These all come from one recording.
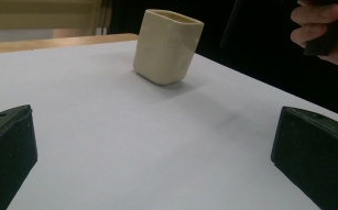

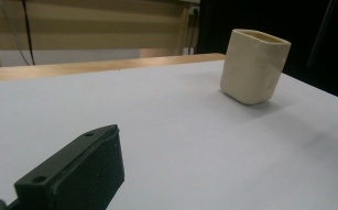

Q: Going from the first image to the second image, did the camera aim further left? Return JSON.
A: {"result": "yes"}
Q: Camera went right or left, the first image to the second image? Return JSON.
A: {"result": "left"}
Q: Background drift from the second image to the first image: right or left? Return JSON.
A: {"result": "left"}
